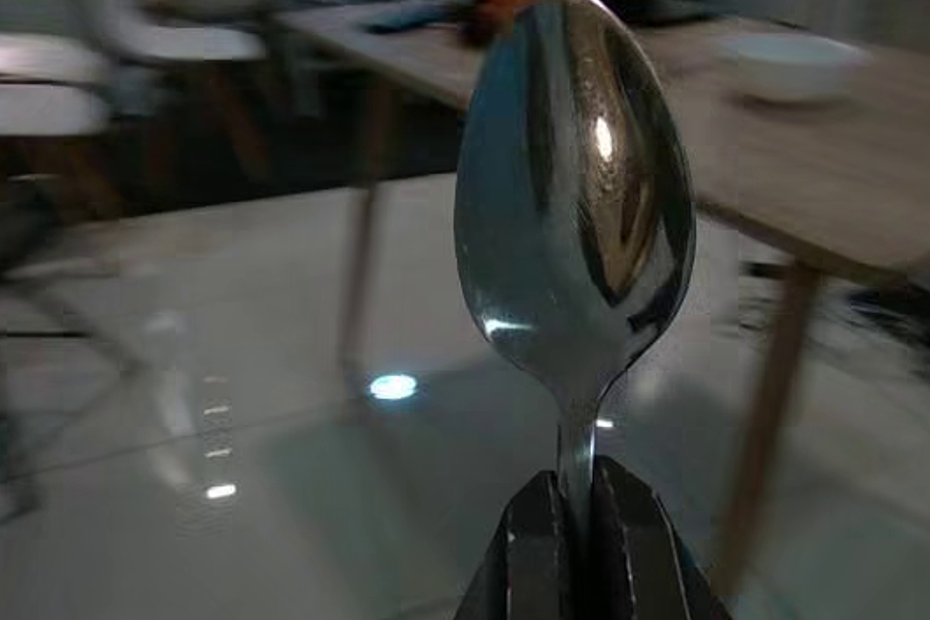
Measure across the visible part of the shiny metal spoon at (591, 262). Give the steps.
Actual span ≈ 3.8 cm
Edge pixels: (457, 262), (691, 262)
Apparent span = 691 - 457 = 234 px
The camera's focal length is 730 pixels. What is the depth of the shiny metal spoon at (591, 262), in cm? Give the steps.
Distance = focal length * actual span / apparent span = 730 * 3.8 / 234 = 11.9 cm
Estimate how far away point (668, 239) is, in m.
0.11
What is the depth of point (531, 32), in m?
0.11
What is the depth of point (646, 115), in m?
0.11
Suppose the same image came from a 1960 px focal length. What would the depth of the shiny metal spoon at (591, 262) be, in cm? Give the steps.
Distance = focal length * actual span / apparent span = 1960 * 3.8 / 234 = 31.8 cm
